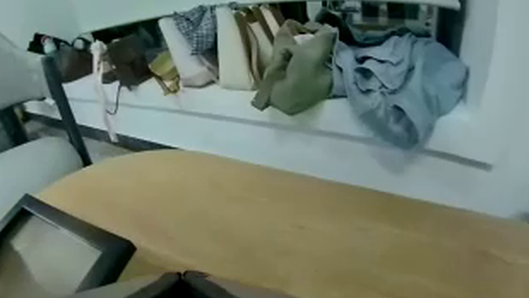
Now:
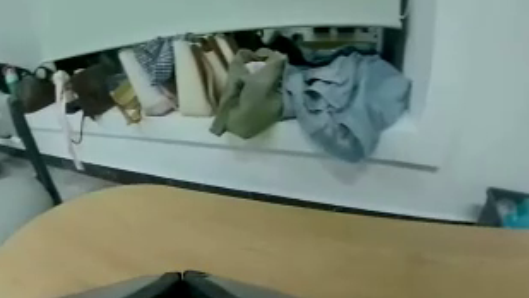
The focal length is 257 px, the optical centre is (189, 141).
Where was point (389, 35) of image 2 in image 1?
[445, 17]
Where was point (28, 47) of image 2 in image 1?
[65, 17]
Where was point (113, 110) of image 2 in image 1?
[151, 81]
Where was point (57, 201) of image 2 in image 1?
[87, 162]
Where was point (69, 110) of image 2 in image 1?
[105, 80]
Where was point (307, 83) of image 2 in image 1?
[358, 60]
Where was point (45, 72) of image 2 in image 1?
[83, 43]
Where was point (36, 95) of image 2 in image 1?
[74, 65]
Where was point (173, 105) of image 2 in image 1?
[214, 77]
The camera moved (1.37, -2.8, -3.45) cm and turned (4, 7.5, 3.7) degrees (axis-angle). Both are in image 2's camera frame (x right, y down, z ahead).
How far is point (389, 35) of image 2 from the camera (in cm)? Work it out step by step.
In image 1: (445, 17)
Lens distortion: too large to triangulate
Depth ≈ 73.5 cm
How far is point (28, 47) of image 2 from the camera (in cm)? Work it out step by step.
In image 1: (65, 17)
Lens distortion: too large to triangulate
Depth ≈ 139.3 cm
